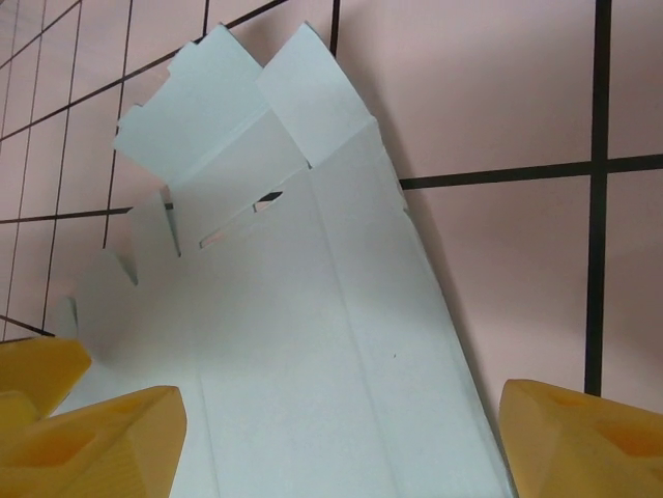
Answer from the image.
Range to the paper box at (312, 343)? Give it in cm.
Roughly 17.0 centimeters from the viewpoint.

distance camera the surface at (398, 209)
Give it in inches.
That's 6.0 inches.

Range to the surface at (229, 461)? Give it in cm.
Its depth is about 19.3 centimeters.

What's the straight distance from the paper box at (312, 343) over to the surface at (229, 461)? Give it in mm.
I'd say 77 millimeters.

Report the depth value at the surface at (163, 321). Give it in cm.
It's about 23.9 centimeters away.

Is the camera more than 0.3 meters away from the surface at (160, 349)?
Nope

